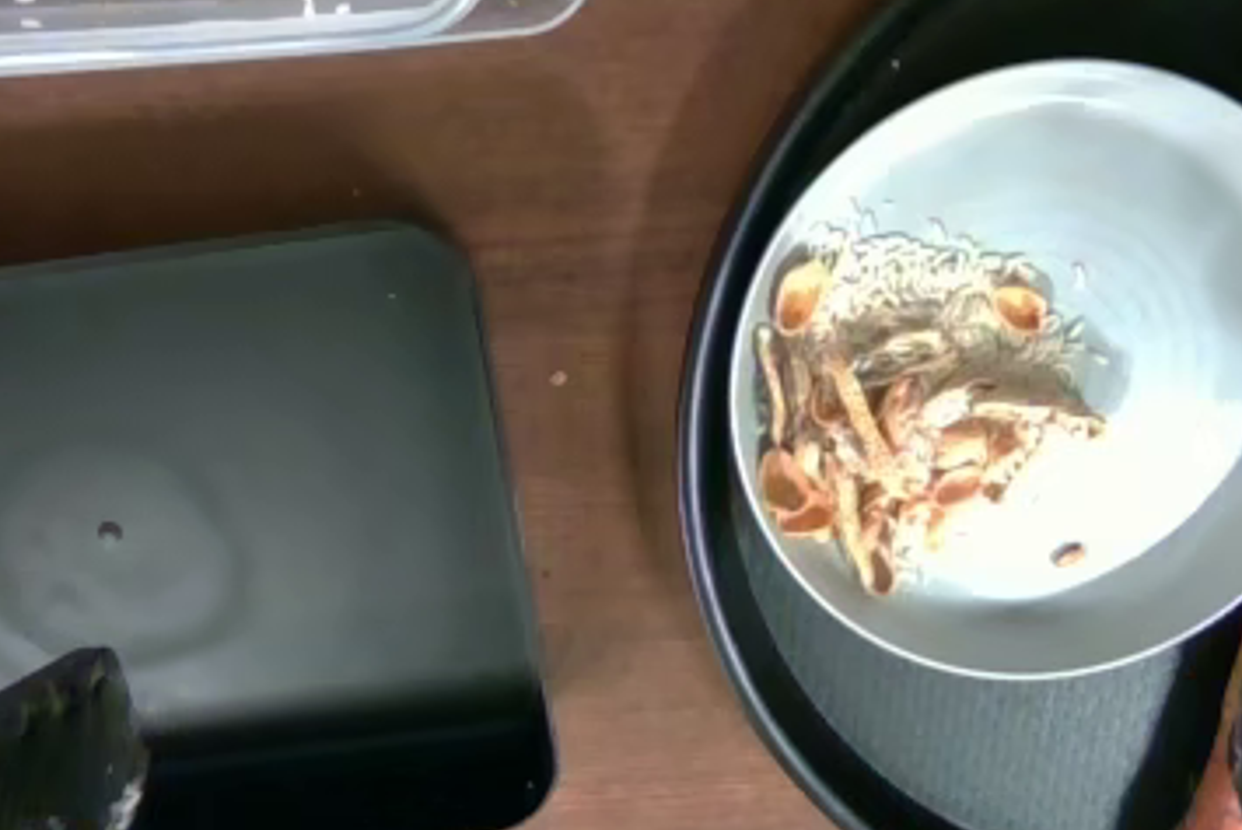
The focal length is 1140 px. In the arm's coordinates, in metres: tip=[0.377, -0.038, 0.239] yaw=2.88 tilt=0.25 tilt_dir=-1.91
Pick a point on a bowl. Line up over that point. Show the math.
Bowl: at (1079, 162)
Going straight down, the gripper lands at: (676, 250)
Offset right in the picture: about 0.116 m
Offset up in the picture: about 0.028 m
Picture right, in the arm's axes = (cos(yaw), sin(yaw)) = (cos(2.88), sin(2.88)) = (-0.966, 0.259)
Picture up, in the arm's axes = (-sin(yaw), cos(yaw)) = (-0.259, -0.966)
Move = offset right * picture right + offset up * picture up = 0.116 * (-0.966, 0.259) + 0.028 * (-0.259, -0.966) = (-0.119, 0.003) m
Goal = tip + move = (0.377, -0.038) + (-0.119, 0.003) = (0.258, -0.035) m
Length of the move = sqrt((-0.119)^2 + 0.003^2) = 0.119 m
Lined up before moving (within 0.02 m)? 0.119 >= 0.02, so no
